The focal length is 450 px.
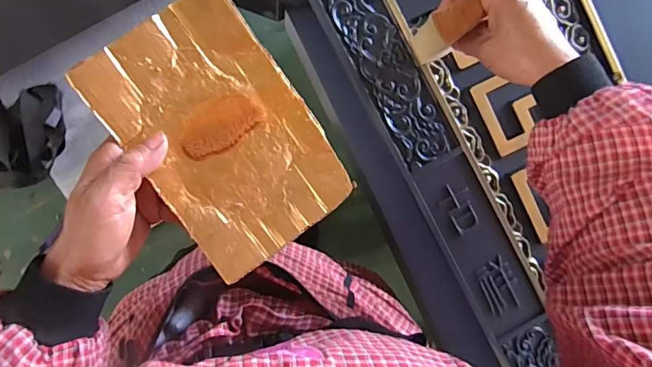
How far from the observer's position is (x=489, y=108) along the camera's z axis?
0.533 m

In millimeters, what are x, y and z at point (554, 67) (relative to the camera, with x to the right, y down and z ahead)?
(171, -88, 343)

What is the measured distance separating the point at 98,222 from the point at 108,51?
0.104m

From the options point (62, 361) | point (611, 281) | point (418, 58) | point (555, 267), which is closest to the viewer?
point (62, 361)

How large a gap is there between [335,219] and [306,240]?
0.324ft

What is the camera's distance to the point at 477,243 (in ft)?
1.557

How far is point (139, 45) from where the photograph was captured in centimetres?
27.5

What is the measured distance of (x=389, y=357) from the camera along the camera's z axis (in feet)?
0.901

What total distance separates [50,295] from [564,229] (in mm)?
352

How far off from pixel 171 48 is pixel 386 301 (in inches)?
13.89

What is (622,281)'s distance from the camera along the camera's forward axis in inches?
12.30

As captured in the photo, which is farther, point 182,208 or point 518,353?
point 518,353

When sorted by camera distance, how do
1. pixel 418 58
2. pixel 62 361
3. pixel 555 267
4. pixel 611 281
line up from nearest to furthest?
pixel 62 361 → pixel 611 281 → pixel 555 267 → pixel 418 58

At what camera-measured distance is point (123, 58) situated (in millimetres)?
274

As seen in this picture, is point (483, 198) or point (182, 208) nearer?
point (182, 208)

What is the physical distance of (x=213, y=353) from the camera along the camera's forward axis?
348mm

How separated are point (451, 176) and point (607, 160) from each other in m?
0.160

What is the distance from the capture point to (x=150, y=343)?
0.358 metres

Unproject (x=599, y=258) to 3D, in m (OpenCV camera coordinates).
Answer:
(0.190, 0.051, 0.325)

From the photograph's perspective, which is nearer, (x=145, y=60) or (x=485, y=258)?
(x=145, y=60)

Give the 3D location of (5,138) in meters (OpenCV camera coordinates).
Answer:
(-0.809, -0.114, 1.101)

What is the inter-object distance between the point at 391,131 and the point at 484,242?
0.150 metres

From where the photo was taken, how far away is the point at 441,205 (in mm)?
469
